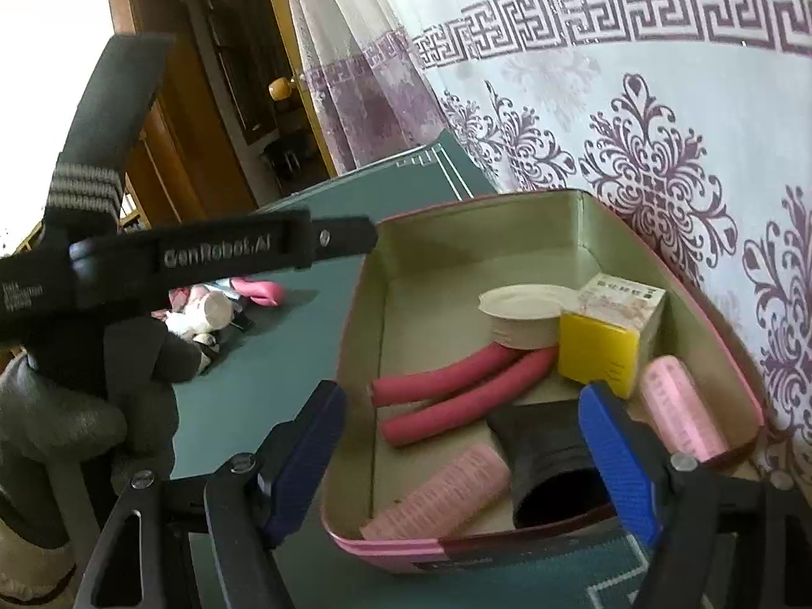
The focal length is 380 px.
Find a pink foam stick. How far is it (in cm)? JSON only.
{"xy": [395, 389], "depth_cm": 20.1}
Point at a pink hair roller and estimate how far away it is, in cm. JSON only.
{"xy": [686, 425], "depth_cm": 14.4}
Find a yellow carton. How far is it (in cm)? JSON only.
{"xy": [608, 337], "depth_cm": 17.4}
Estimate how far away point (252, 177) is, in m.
2.59
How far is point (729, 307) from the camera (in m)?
0.17
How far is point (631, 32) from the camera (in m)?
0.15
